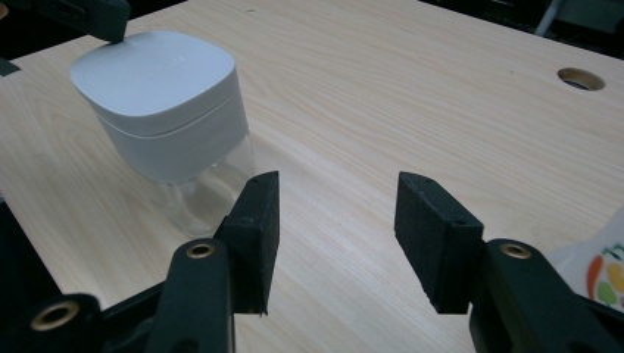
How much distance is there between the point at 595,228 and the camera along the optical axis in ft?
0.798

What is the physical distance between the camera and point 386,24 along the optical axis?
0.472m

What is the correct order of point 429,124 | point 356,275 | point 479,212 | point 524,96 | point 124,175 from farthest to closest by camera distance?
1. point 524,96
2. point 429,124
3. point 124,175
4. point 479,212
5. point 356,275

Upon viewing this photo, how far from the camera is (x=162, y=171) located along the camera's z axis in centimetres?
17.7

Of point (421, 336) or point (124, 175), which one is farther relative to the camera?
point (124, 175)

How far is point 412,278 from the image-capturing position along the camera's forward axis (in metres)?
0.216

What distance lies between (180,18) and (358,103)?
0.328m

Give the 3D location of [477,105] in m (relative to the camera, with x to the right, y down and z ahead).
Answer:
(0.179, -0.077, 0.344)

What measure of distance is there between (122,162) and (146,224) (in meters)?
0.078

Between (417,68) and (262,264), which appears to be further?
(417,68)

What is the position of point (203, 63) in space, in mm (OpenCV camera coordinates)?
(-60, -63, 179)

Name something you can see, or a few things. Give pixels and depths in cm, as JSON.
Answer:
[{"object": "white rounded-square lid", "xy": [158, 72], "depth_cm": 17.2}]

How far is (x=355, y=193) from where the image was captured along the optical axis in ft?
0.864

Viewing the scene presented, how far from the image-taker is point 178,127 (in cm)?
16.2

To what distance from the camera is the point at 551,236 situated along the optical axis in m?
0.238

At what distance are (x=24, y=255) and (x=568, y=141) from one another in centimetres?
47.1

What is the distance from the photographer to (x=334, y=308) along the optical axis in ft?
0.665

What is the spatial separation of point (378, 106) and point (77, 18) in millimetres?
261
